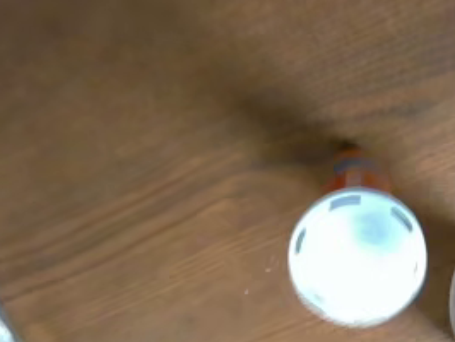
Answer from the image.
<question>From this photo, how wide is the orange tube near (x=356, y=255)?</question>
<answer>3.4 centimetres, roughly.</answer>
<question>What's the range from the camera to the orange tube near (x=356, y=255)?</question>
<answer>Depth: 13.7 centimetres.</answer>
